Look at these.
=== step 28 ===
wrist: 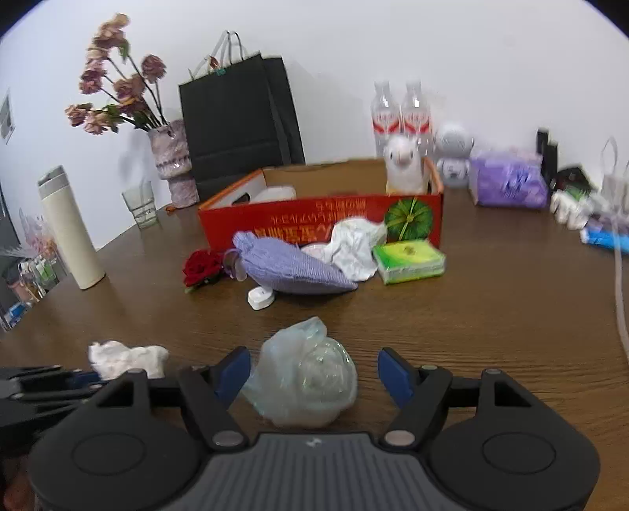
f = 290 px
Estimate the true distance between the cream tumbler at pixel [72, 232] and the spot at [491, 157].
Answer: 729 mm
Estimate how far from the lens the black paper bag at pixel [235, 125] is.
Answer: 539 mm
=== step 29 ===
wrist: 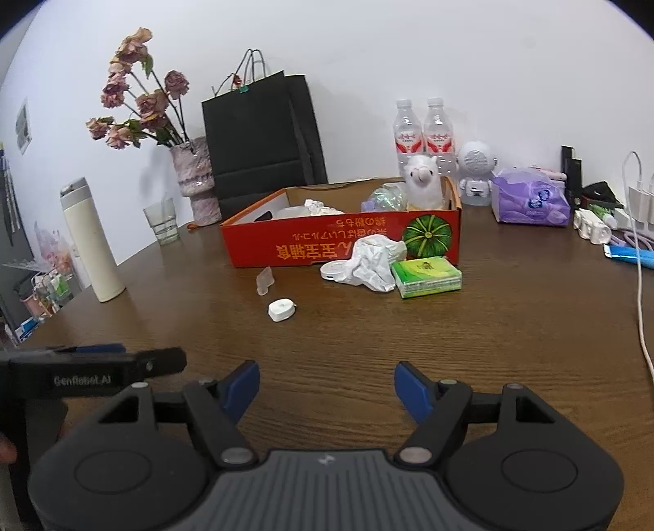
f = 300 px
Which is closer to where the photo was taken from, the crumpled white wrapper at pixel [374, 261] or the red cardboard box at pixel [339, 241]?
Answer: The crumpled white wrapper
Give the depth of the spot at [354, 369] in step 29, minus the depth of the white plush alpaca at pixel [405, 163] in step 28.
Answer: -115 mm
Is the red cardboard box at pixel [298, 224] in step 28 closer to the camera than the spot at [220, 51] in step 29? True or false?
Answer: True
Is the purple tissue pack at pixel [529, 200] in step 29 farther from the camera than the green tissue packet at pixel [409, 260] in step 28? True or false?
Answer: True
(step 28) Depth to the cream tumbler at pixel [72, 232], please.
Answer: 362 mm
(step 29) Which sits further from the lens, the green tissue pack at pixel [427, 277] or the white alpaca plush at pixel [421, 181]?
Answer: The white alpaca plush
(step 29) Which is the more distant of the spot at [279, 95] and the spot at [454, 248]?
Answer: The spot at [279, 95]
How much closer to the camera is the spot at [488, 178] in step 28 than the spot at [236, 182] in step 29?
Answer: 260 mm
